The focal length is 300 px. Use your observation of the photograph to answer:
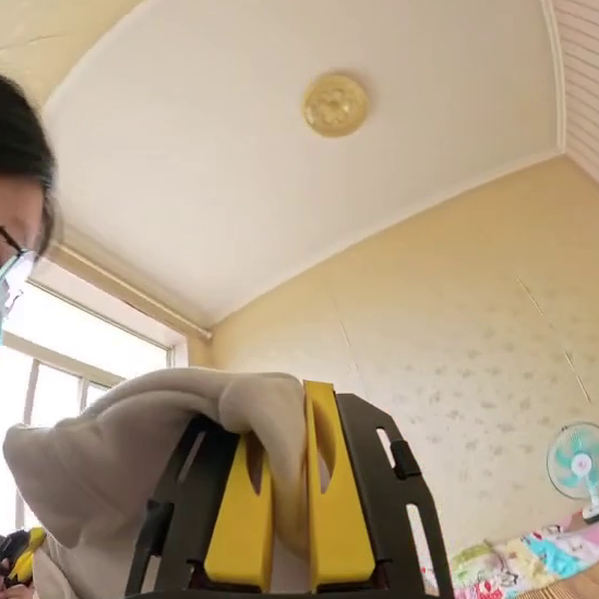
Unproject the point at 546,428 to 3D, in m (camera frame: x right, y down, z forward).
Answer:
(1.644, 0.704, 1.485)

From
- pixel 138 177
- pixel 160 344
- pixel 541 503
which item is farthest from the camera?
pixel 160 344

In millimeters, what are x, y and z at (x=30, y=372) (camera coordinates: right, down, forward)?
(-2316, 448, 1937)

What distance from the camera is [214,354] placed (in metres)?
3.42

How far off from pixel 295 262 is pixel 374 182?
1102 mm

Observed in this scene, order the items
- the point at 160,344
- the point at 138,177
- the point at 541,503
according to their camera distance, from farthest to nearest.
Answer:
1. the point at 160,344
2. the point at 138,177
3. the point at 541,503

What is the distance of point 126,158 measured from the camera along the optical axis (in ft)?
7.14

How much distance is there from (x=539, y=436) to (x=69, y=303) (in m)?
4.21

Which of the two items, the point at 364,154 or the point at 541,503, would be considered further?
the point at 364,154

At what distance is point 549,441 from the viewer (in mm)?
1436

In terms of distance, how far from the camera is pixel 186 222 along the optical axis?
8.807 ft

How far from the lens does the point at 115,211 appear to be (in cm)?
245.7

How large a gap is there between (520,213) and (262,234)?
2277 millimetres

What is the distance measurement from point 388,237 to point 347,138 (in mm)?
954

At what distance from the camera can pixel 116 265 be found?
9.324ft

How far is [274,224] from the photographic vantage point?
2.82 metres

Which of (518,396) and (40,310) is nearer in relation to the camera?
(518,396)

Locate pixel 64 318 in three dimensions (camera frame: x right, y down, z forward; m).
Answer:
(-2.338, 0.032, 2.533)

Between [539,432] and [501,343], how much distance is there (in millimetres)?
673

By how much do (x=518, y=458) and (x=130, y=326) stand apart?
3789 millimetres

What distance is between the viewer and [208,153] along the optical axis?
2298mm

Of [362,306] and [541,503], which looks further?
[362,306]

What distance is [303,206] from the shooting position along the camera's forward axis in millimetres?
2725
